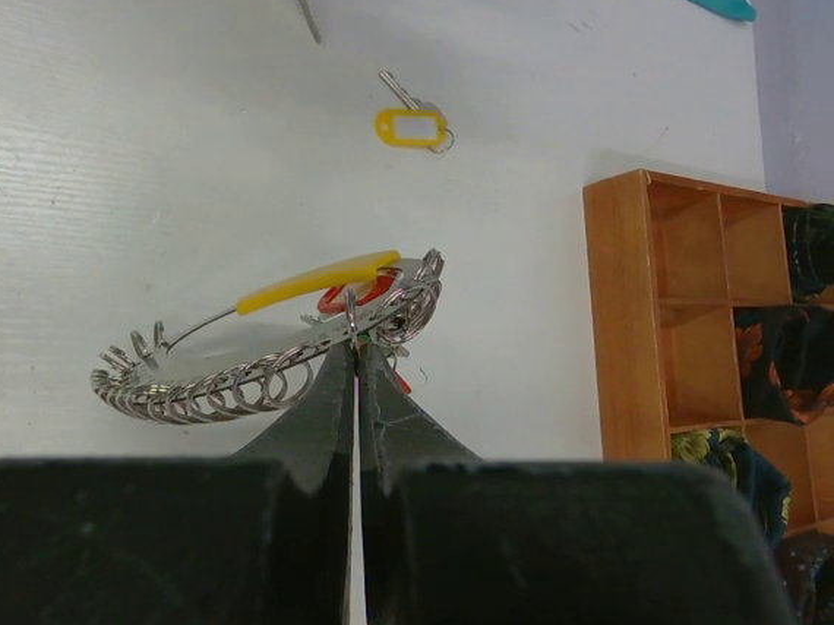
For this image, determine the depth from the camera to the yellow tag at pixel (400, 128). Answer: About 34.1cm
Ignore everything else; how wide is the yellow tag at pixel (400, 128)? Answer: About 2.3cm
